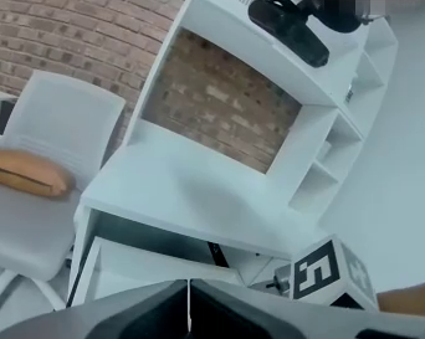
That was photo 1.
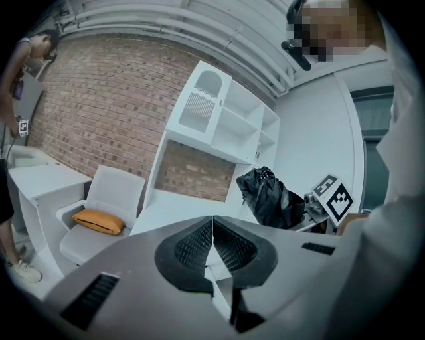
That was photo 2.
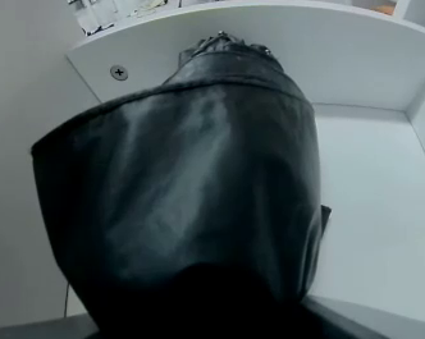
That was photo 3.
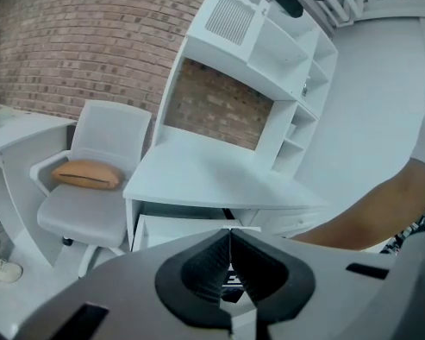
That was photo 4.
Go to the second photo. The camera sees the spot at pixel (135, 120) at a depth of 68.7 cm.
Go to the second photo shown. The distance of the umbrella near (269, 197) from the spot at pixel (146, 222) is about 54.4 cm.
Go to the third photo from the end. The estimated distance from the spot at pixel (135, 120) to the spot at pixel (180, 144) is 45.7 cm.
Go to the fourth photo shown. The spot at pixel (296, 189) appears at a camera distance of 65.5 cm.
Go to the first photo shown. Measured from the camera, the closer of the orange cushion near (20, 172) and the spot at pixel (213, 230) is the spot at pixel (213, 230).
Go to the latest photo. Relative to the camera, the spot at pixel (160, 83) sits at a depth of 69.3 cm.
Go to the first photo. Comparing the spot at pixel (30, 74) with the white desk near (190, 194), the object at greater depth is the spot at pixel (30, 74).
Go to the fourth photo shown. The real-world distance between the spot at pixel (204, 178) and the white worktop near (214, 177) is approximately 4.4 cm.
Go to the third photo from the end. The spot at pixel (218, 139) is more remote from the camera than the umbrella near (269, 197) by 76.5 cm.
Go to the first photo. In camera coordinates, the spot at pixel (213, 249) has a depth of 57.1 cm.
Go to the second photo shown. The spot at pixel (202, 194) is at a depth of 97.6 cm.
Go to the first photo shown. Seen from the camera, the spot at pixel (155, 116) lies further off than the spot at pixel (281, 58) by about 20.5 cm.
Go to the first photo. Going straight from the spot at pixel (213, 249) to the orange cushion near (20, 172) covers 72.2 cm.
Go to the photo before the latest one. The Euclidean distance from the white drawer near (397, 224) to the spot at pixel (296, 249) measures 8.2 cm.
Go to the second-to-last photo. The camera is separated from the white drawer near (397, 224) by 9.2 cm.
